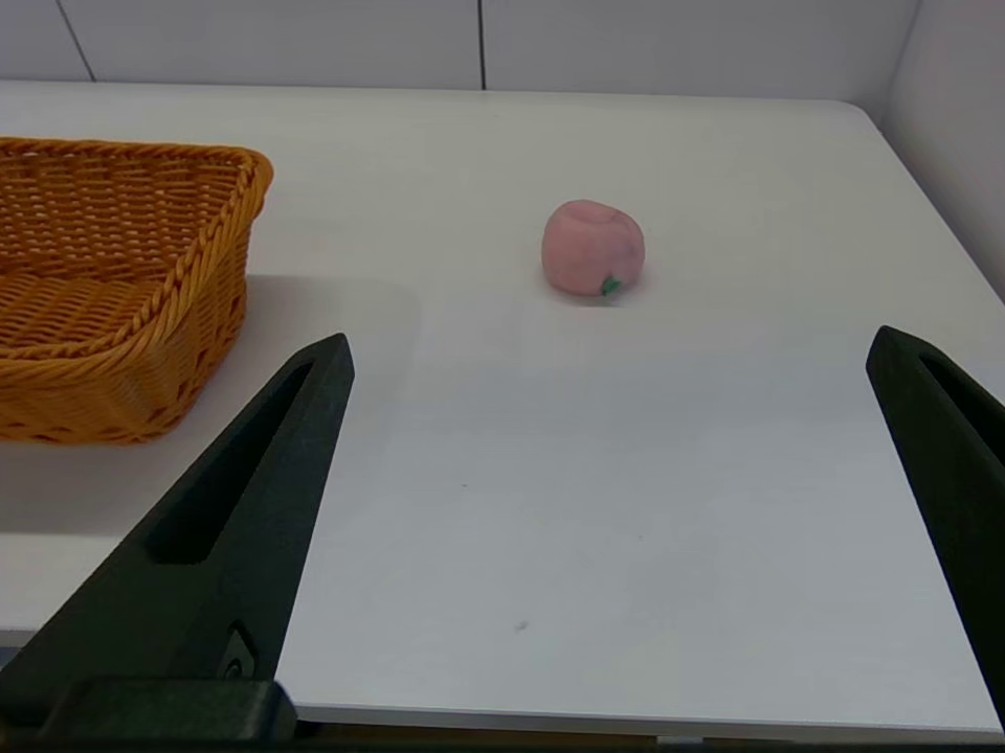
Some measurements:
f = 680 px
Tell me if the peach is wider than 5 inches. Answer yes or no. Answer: No.
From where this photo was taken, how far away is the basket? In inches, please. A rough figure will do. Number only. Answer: 16
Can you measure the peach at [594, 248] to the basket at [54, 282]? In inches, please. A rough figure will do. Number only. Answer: 13
